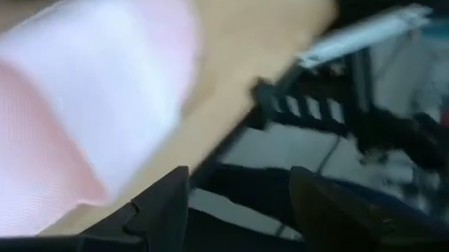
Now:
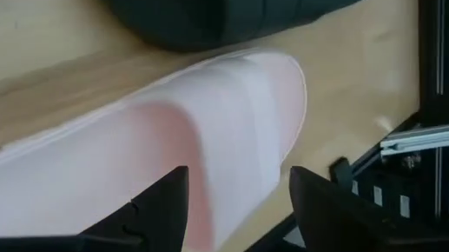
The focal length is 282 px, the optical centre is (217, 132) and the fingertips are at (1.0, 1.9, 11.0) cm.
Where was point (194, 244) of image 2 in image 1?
[87, 195]
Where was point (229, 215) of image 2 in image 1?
[116, 166]
